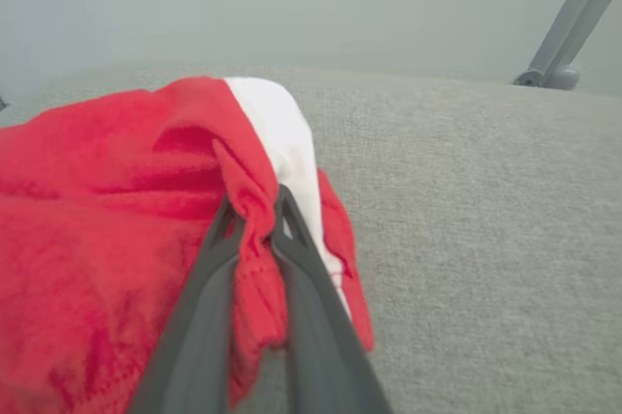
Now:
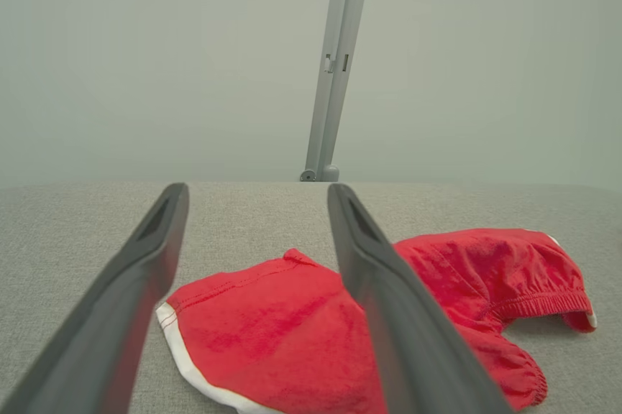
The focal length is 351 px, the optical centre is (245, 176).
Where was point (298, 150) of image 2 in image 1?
[531, 36]
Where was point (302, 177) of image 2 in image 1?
[519, 80]
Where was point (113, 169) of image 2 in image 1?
[241, 49]
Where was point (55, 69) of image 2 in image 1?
out of view
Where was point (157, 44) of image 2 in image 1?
out of view
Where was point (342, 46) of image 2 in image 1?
out of view
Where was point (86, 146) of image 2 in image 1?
[209, 11]
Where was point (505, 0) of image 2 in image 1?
out of view
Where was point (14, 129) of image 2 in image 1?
out of view
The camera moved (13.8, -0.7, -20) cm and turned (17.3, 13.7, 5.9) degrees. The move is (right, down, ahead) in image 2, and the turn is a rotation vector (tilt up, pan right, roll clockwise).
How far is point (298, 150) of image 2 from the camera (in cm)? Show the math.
Match in image 1: (531, 36)
Lens distortion: too large to triangulate
Depth by eye: about 80.1 cm
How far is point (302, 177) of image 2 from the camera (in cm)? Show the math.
Match in image 1: (519, 80)
Lens distortion: too large to triangulate
Depth by eye: about 83.3 cm
